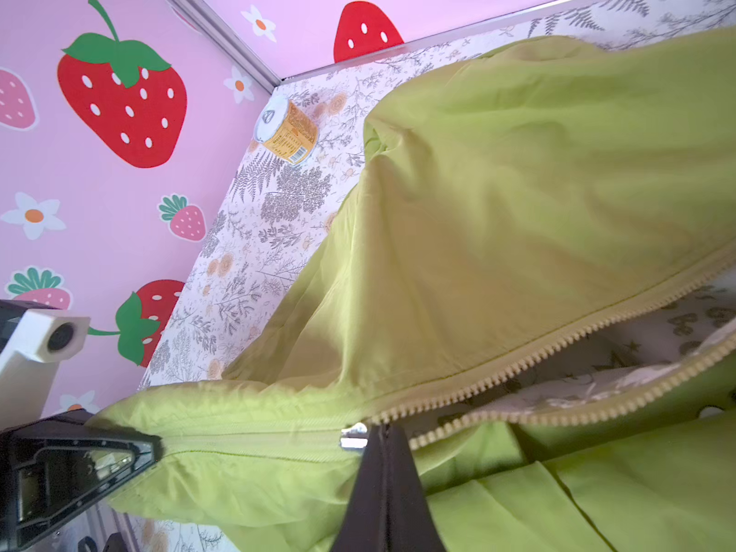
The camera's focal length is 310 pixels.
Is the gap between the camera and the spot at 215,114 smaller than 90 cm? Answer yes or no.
yes
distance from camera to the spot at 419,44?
~41.6 cm
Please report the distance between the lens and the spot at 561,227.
~17.3 cm
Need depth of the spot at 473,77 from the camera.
~22.4 cm
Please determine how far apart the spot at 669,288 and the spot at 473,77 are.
~18.0 cm
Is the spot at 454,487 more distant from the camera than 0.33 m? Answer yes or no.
no
